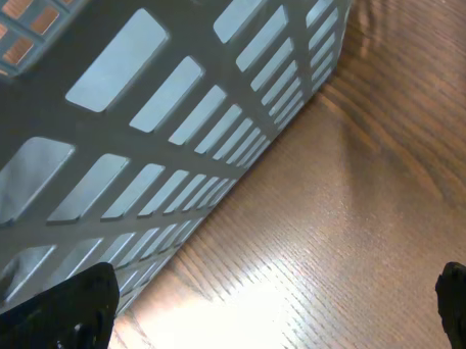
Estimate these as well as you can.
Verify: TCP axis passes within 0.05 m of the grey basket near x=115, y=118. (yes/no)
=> No.
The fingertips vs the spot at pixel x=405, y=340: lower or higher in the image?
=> Higher.
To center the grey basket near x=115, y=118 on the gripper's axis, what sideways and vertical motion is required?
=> 3.9 cm left, then 4.6 cm up.
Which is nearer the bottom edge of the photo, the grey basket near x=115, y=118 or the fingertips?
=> The fingertips.
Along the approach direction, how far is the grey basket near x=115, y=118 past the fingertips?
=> 1.0 cm.
